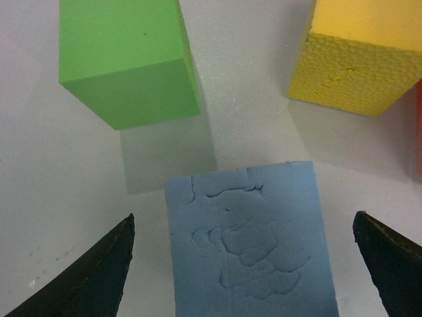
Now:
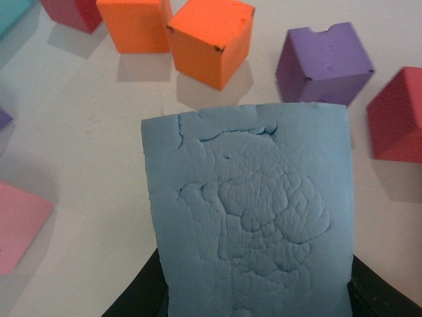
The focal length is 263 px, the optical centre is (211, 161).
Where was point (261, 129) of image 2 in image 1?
moved
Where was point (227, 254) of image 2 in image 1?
moved
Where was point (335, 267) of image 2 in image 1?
on the gripper
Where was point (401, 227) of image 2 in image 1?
out of view
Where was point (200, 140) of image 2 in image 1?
moved
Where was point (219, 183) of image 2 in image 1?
moved
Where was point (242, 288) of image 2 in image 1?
moved
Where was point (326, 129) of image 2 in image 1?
moved
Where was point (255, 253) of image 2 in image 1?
moved
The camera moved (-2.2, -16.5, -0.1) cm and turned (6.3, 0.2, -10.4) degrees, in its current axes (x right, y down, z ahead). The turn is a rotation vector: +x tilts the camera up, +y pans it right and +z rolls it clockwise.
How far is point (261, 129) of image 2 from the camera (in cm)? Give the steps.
Same point in image 1: it moved, so can't triangulate
Depth by eye ≈ 7.1 cm
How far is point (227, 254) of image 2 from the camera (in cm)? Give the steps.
Same point in image 1: it moved, so can't triangulate
Depth by eye ≈ 6.7 cm
